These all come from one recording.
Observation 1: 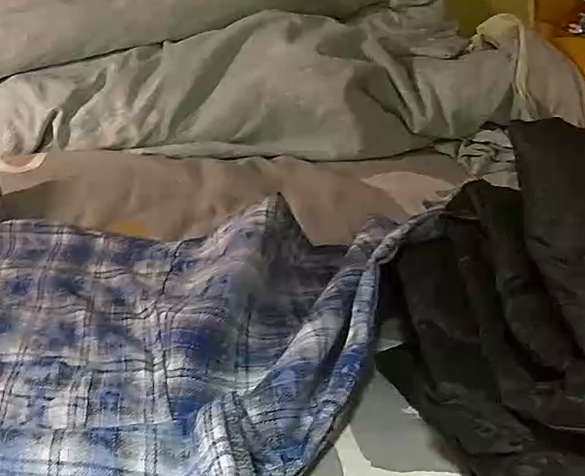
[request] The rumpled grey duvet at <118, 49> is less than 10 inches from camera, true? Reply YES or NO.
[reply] NO
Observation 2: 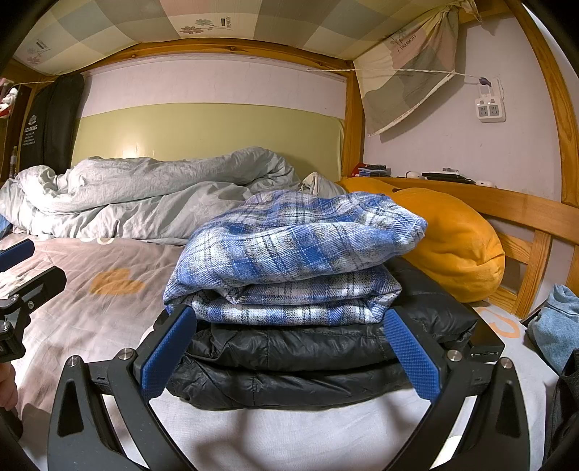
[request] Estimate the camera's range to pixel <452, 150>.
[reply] roughly 21.1 inches
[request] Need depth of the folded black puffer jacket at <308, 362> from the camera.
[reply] roughly 5.4 inches
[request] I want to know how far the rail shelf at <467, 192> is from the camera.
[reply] roughly 17.0 inches
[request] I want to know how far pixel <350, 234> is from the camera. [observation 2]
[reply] roughly 5.0 inches
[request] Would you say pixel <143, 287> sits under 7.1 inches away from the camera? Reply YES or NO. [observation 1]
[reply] NO
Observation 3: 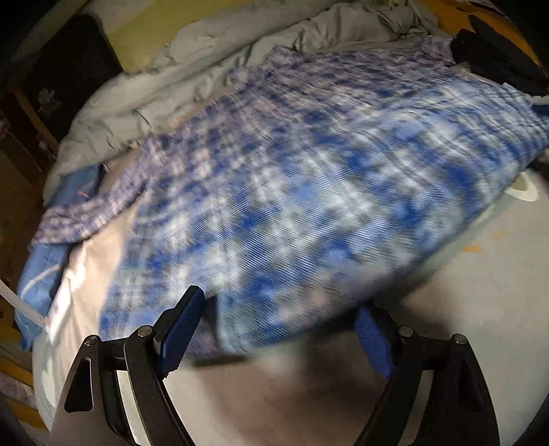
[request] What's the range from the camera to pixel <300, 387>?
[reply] roughly 3.5 inches
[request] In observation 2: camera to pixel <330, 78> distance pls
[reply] roughly 37.3 inches
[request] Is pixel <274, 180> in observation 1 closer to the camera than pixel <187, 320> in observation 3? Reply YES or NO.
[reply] NO
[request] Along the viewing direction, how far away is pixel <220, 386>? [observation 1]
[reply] roughly 10.8 inches
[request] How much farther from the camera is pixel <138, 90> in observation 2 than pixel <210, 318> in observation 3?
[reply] 23.0 inches
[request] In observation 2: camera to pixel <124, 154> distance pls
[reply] roughly 30.7 inches
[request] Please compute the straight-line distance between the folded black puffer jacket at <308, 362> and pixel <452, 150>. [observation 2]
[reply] roughly 29.9 inches
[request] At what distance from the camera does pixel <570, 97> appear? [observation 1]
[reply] roughly 25.8 inches
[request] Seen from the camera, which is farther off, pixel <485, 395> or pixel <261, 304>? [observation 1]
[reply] pixel <261, 304>
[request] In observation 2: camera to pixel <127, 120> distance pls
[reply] roughly 29.0 inches
